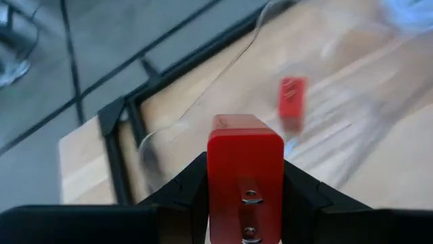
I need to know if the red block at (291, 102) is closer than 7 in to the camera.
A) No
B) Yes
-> A
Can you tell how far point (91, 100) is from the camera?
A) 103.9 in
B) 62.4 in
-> B
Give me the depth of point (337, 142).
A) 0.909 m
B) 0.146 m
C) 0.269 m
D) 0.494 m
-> C
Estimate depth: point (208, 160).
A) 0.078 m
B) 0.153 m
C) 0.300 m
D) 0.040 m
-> A
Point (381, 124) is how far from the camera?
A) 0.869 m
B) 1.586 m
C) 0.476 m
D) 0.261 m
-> D
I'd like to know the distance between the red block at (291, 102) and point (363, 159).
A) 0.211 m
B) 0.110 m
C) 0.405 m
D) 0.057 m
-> B
